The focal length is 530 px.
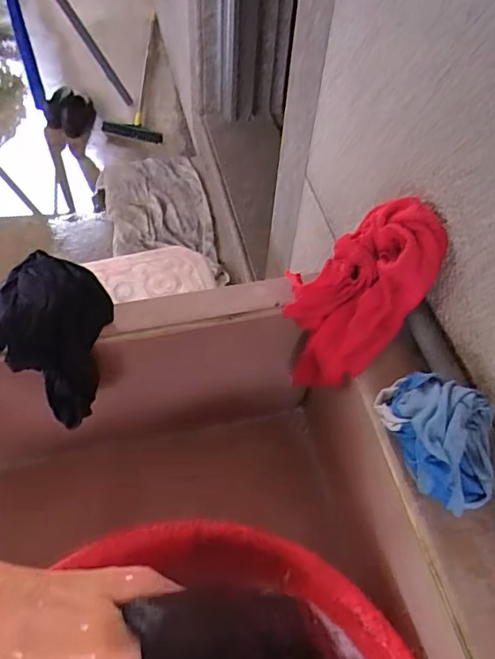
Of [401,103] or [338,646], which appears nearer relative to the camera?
[338,646]

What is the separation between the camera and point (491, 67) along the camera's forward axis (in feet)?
1.16

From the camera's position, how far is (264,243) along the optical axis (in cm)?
134.8

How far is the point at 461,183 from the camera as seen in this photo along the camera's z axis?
0.40 metres

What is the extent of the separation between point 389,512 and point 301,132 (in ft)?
1.80

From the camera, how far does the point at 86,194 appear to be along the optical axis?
7.114 feet

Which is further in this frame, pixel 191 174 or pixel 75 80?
pixel 75 80

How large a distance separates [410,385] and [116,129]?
184.5 cm

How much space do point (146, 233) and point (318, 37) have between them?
0.88 meters

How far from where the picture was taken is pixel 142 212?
153.2cm

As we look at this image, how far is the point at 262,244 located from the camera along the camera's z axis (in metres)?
1.35

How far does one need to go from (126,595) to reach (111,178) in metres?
1.56

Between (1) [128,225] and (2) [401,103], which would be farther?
(1) [128,225]

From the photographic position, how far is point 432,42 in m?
0.41

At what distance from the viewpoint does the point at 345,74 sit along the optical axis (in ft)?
1.94

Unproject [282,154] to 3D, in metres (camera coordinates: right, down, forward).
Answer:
(0.057, -0.281, 0.855)

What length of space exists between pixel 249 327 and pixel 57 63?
82.26 inches

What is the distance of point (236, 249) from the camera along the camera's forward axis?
143.4cm

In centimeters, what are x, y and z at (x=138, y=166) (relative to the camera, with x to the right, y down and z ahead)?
(-33.5, -50.4, 163.9)

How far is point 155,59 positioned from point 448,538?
2.60 m

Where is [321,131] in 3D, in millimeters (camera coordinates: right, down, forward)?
(97, -259, 693)

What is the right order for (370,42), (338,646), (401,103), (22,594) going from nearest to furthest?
(22,594) < (338,646) < (401,103) < (370,42)

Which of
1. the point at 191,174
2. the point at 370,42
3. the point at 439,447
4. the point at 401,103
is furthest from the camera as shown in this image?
the point at 191,174
